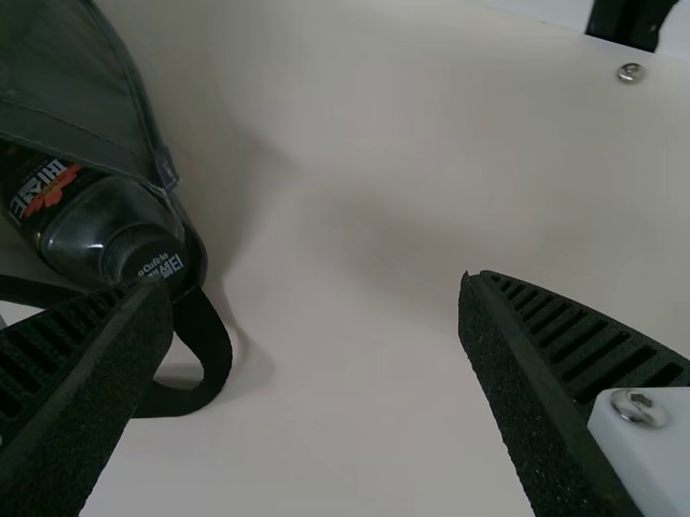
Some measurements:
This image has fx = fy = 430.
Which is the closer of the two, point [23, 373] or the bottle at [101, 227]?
Point [23, 373]
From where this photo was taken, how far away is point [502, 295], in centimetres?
Approx. 10.0 cm
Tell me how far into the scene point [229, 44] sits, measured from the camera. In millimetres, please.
Approx. 340 mm
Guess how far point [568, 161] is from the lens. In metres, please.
Approx. 0.229 m
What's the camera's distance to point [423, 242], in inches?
Approx. 9.2 in
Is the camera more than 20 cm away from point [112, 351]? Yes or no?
No
